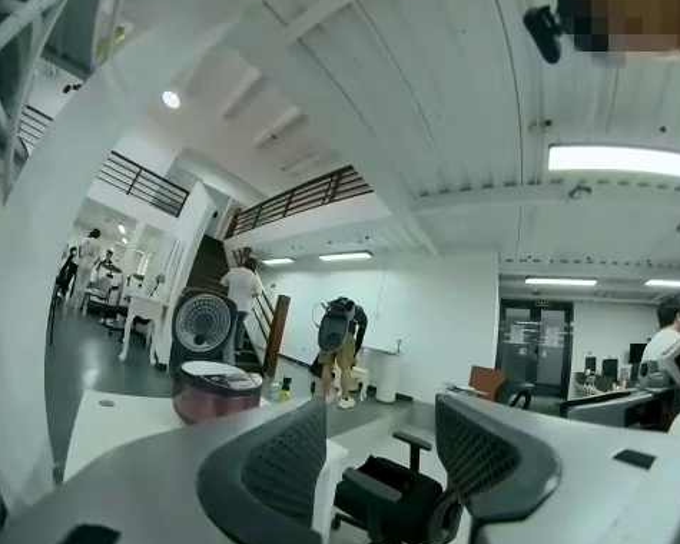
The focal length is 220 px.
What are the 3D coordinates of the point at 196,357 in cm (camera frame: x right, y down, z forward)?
(-58.1, 32.0, 76.9)

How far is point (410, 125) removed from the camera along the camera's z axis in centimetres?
156.8

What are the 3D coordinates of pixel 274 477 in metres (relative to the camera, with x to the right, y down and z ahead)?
(-0.025, 0.065, 0.053)

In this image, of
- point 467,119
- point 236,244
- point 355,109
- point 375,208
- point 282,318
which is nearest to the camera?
point 467,119

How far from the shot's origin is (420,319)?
3.12 metres

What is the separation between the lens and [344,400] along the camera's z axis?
233.1 centimetres

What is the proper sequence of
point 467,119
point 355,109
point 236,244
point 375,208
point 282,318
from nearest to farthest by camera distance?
point 467,119
point 355,109
point 375,208
point 282,318
point 236,244

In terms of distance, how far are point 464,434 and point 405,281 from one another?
3.61m

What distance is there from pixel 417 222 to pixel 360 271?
1874 millimetres

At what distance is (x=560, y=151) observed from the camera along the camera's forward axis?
0.90m

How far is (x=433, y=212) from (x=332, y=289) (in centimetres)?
267.3

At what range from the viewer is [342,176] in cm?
374.0

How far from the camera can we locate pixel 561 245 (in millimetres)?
2101

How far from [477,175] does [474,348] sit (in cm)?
226.1

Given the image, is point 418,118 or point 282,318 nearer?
point 418,118

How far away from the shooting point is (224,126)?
5.19 metres

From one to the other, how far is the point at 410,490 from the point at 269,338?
2.86m

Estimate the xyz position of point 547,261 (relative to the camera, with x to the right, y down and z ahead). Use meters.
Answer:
(3.396, -0.270, 2.583)

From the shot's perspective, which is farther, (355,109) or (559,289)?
(559,289)

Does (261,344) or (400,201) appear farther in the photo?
(261,344)

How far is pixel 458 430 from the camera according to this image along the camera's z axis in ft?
0.20

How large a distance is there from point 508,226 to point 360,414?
3.00 meters

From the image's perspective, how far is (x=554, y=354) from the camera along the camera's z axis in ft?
9.85
